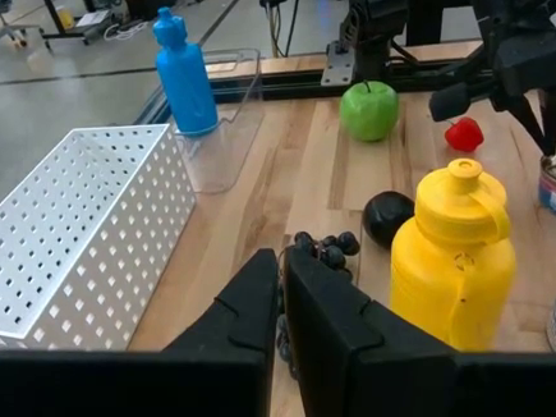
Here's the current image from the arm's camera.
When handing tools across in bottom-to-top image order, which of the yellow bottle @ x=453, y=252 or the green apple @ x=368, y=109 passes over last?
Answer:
the green apple
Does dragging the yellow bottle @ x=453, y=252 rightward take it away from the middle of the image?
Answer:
yes
